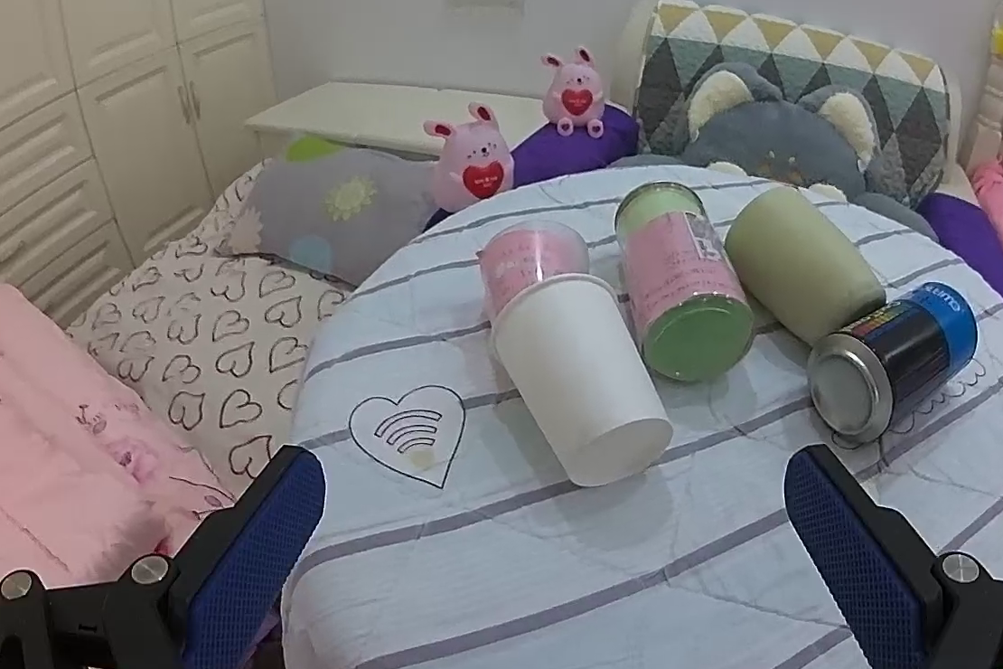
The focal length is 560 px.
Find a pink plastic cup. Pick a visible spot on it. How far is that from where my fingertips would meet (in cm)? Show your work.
Where the fingertips would meet: at (550, 434), depth ~ 13.1 cm
Pink plastic cup: at (525, 255), depth ~ 31.4 cm
Forward = object depth - fingertip depth = 31.4 - 13.1 = 18.3 cm
Right of the fingertips ~ -1.4 cm
Down from the fingertips ~ -5.4 cm
Total distance = sqrt(forward**2 + right**2 + down**2) = sqrt(18.3**2 + (-1.4)**2 + (-5.4)**2) = 19.1 cm
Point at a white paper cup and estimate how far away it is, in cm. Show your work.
Pixel: (565, 344)
Edge pixels: (536, 283), (623, 477)
Span in pixels = sqrt((623 - 536)**2 + (477 - 283)**2) = 213 px
Actual span ~ 10.1 cm
Distance = focal length * actual span / span in pixels = 560 * 10.1 / 213 = 26.6 cm
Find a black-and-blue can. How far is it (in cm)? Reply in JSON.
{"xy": [886, 362], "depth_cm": 24.1}
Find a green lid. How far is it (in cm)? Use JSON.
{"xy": [696, 341], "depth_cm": 29.0}
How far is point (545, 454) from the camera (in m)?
0.267
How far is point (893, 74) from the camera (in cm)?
89.4
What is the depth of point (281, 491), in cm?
8.9
